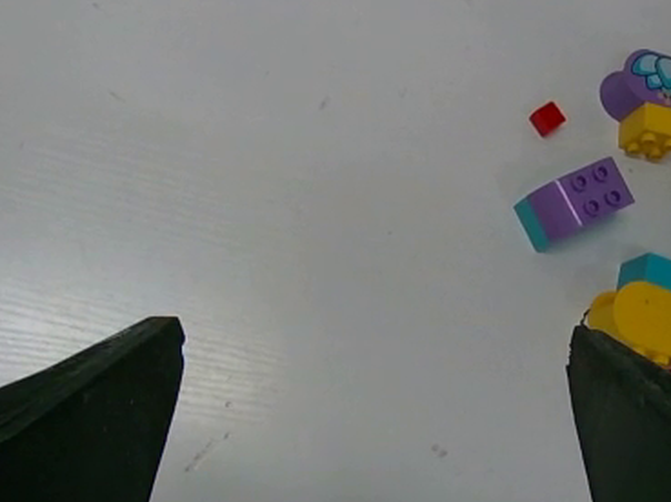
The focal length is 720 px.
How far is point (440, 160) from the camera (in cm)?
43.8
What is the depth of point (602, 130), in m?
0.47
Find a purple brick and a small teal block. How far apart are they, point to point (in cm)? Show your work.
Purple brick: at (568, 206), depth ≈ 40.9 cm
Small teal block: at (657, 270), depth ≈ 42.1 cm
Difference in the image plane ≈ 6.7 cm
Depth difference = 42.1 − 40.9 = 1.2 cm
Total distance = √(difference in the image plane² + depth difference²) = √(6.7² + 1.2²) = 6.8 cm
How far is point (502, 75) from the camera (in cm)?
46.2
